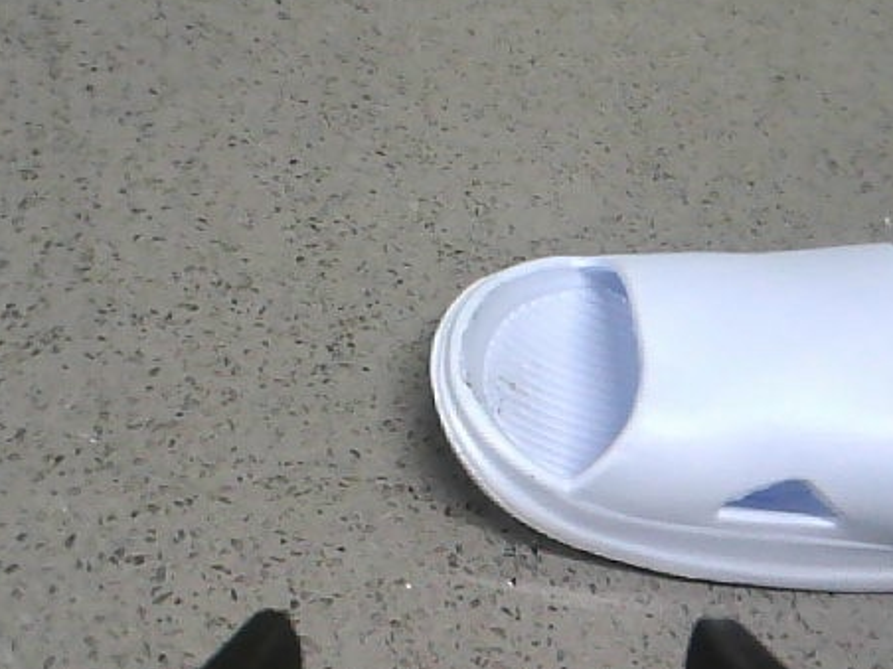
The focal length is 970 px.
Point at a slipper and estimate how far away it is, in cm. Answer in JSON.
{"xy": [765, 417], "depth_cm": 23.1}
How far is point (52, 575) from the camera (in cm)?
21.6
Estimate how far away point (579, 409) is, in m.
0.250
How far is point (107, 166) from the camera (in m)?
0.290
